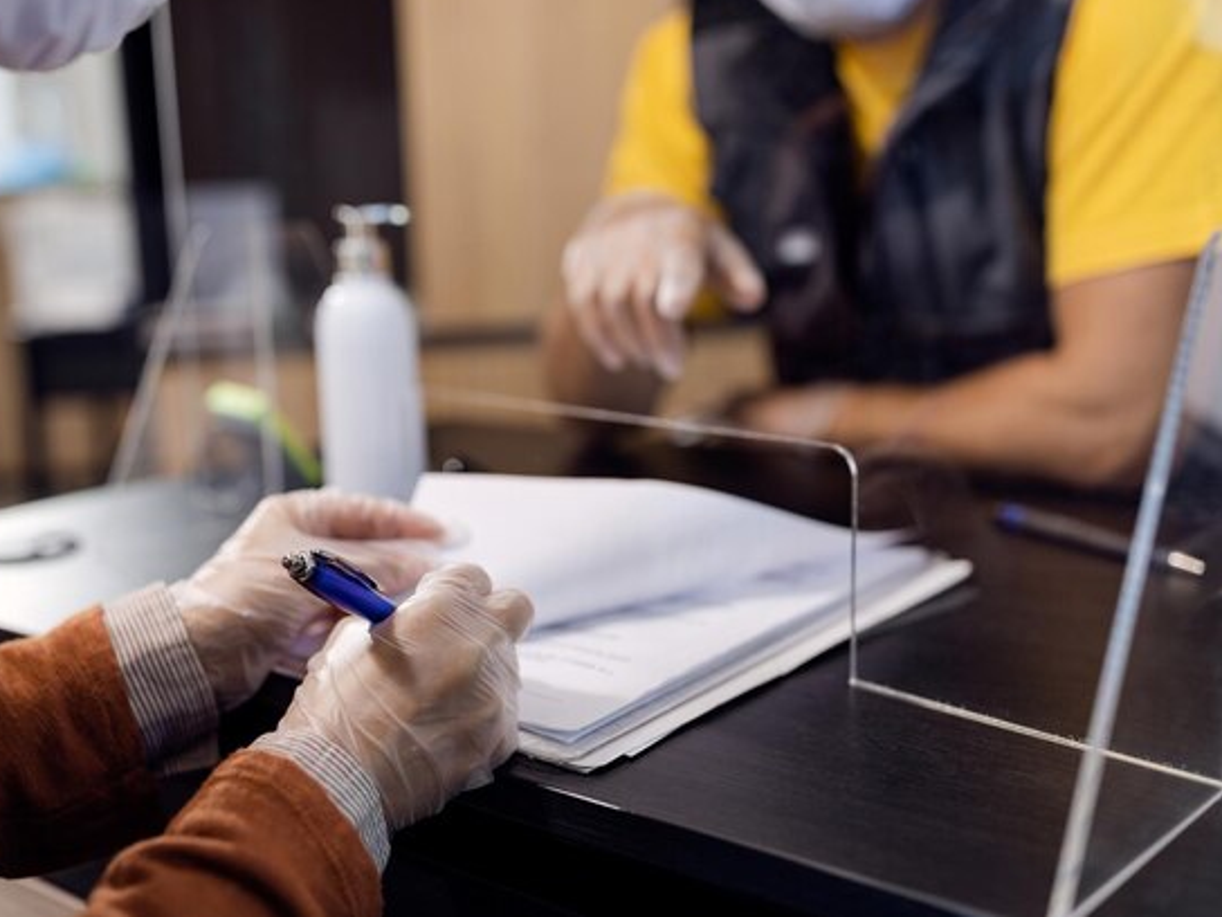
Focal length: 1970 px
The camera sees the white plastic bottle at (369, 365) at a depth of 1.162 m.
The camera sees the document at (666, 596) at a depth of 1.014 m.
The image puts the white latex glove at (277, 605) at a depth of 0.961 m.
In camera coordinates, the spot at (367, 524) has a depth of 1.023 m.
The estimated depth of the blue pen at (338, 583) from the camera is 0.861 m.
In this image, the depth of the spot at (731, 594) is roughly 1.022 m.
